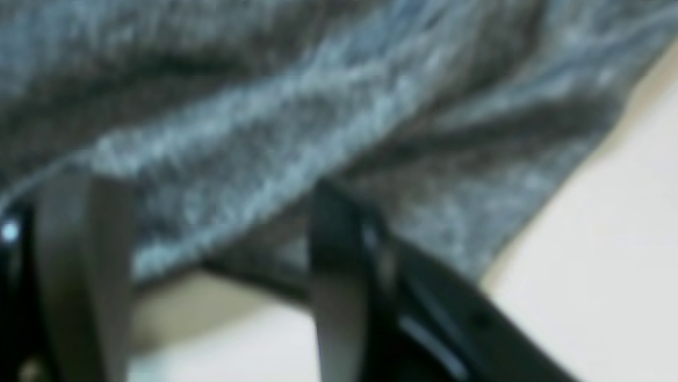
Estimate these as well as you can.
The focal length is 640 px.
[request] The point at (62, 96) is how far from the camera, in centimetres?
[reply] 19.4
[request] What's the z-distance of the point at (76, 217) from the camera, in centimetres?
[reply] 8.0
[request] What is the distance between the camera and the point at (555, 238), in centimetres?
[reply] 18.2
[request] how far is it the point at (62, 96) to the point at (555, 238)
Give it in centimetres.
[reply] 15.0
[request] Depth of the point at (141, 89) from the viewer, in centimetres?
[reply] 19.9
[request] If you measured straight from the point at (159, 89) to the point at (37, 110) with a ruler, what would you get, in centimetres?
[reply] 3.9
[request] How far into the scene is the point at (569, 11), counting from the camera, in centimetres?
[reply] 21.2
